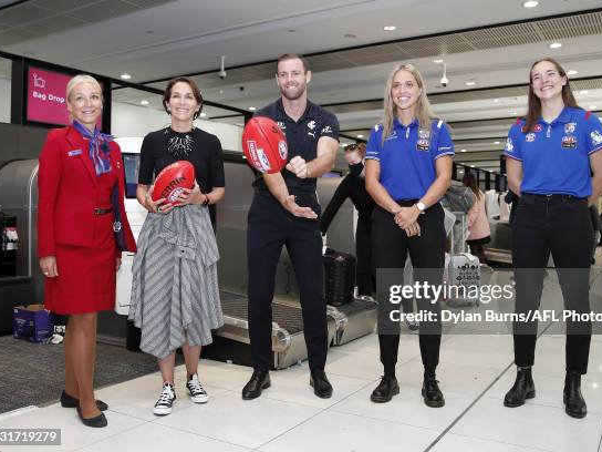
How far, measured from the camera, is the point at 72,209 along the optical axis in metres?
2.46

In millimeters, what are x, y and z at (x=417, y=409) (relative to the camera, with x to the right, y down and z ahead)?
(548, 860, 2684)

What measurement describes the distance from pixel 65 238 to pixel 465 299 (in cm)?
419

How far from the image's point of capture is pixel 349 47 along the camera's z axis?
9.55m

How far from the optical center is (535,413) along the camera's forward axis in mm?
2616

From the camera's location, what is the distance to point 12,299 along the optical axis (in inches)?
180

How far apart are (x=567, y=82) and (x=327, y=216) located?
232 cm

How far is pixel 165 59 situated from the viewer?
10519 millimetres

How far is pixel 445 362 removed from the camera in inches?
141

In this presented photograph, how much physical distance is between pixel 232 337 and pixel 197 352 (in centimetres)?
67

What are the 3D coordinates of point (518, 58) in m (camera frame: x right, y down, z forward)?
(3.85, -2.97, 10.08)

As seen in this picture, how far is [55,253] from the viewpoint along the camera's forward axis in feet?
8.07

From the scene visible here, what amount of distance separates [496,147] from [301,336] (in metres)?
20.3

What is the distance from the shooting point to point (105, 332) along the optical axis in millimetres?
4244

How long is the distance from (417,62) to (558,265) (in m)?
8.44

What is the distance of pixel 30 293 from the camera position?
15.6 ft

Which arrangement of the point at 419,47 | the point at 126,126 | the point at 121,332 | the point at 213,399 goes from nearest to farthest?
1. the point at 213,399
2. the point at 121,332
3. the point at 419,47
4. the point at 126,126

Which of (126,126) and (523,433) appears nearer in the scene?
(523,433)

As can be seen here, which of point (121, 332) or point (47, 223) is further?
point (121, 332)

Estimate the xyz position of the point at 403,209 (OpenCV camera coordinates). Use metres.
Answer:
(0.48, -0.07, 2.67)

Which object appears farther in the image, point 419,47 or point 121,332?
point 419,47

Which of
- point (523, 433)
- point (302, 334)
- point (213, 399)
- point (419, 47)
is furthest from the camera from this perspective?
point (419, 47)

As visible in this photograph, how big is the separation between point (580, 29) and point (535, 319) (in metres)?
7.16
